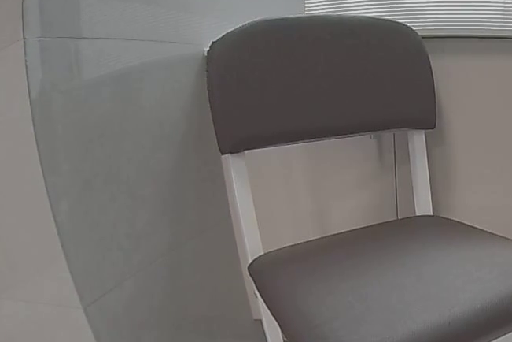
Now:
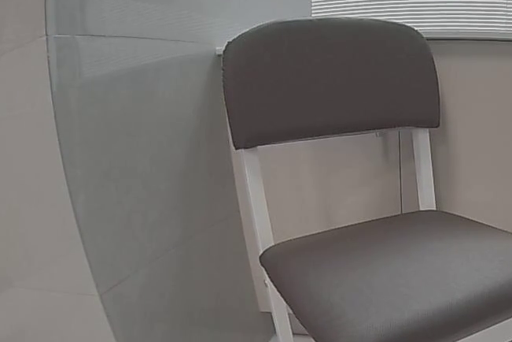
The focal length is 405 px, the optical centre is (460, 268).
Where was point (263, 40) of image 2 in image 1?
[250, 39]
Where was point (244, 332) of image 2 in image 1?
[238, 339]
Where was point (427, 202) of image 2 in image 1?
[423, 206]
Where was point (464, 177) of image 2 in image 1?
[462, 180]
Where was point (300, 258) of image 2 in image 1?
[289, 269]
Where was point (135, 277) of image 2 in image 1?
[122, 288]
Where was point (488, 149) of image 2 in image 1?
[486, 151]
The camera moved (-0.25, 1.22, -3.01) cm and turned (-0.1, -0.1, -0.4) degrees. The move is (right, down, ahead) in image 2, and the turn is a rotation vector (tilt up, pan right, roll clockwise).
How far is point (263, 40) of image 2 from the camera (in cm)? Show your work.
In image 1: (250, 39)
Lens distortion: too large to triangulate
Depth ≈ 52.6 cm
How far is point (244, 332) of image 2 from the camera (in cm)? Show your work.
In image 1: (238, 339)
Lens distortion: too large to triangulate
Depth ≈ 98.0 cm
